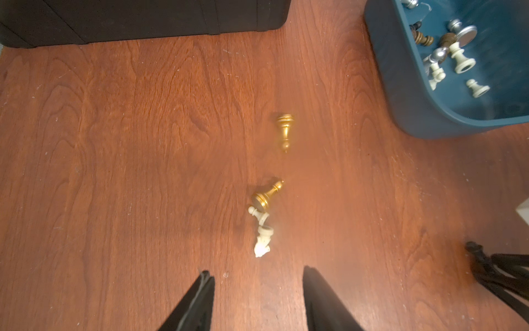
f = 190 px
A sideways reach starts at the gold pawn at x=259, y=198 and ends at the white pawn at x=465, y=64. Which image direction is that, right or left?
Right.
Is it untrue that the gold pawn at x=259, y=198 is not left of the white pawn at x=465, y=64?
Yes.
